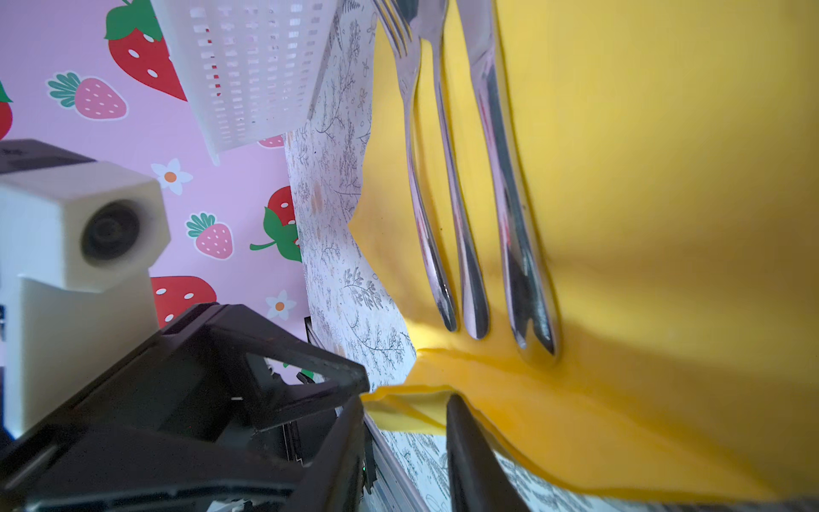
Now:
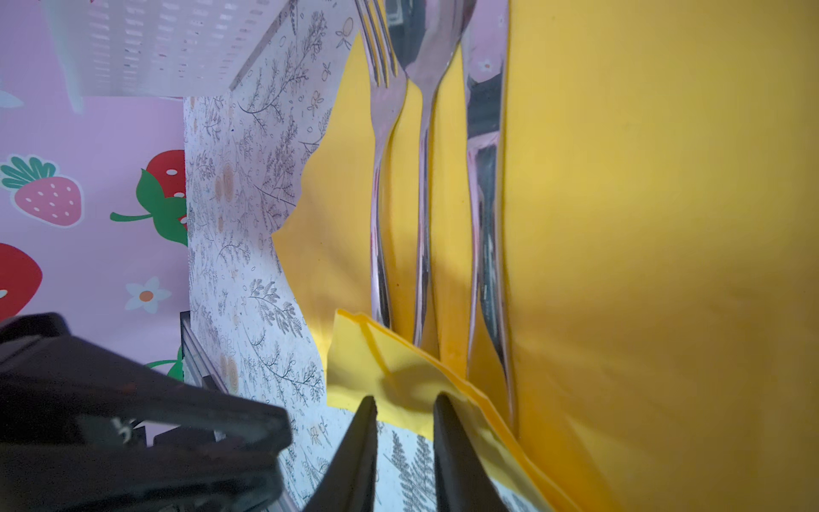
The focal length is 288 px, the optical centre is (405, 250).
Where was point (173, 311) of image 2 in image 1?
[299, 317]
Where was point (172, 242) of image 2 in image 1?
[291, 261]
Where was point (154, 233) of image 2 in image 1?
[279, 255]
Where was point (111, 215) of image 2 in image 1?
[250, 246]
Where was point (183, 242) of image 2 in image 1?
[299, 259]
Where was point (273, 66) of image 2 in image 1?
[332, 85]
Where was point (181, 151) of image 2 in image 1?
[288, 187]
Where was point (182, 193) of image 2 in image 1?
[293, 220]
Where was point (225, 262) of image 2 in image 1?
[325, 264]
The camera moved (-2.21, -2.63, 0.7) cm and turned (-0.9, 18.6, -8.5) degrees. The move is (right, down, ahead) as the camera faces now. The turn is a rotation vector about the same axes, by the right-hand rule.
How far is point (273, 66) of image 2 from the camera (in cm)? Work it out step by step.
In image 1: (332, 85)
Lens distortion: small, but non-square pixels can throw off triangulation
Estimated depth: about 21.3 cm
